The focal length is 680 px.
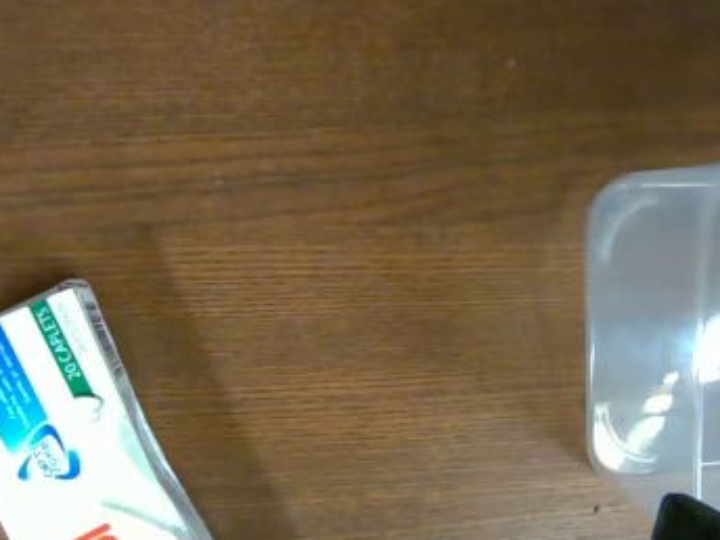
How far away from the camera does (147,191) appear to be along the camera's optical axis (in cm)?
23.1

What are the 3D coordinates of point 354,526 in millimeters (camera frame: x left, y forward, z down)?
(2, 236, 90)

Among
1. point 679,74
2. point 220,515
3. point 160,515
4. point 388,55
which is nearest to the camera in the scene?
point 160,515

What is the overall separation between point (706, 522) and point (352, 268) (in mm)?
168

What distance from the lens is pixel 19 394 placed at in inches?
7.28

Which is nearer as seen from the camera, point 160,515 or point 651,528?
point 160,515

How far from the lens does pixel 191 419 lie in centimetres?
22.8

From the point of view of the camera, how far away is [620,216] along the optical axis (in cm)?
26.3

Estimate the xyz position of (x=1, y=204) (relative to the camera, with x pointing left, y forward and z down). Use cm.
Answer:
(12.0, 22.1, -2.2)

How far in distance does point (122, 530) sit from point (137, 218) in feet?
0.332

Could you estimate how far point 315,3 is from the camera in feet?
0.811

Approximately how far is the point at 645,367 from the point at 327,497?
5.09 inches

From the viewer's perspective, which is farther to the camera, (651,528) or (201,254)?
(651,528)

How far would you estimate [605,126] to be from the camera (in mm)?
265

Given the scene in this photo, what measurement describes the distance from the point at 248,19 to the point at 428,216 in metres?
0.095

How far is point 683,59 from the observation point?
27.3 cm

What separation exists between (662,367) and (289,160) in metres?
0.160

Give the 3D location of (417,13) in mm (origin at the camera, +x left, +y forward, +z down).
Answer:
(-21, 254, -94)

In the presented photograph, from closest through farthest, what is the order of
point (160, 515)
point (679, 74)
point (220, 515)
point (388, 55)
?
point (160, 515) → point (220, 515) → point (388, 55) → point (679, 74)

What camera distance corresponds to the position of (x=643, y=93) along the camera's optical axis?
269mm

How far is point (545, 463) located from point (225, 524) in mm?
118

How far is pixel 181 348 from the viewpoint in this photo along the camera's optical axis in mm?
229
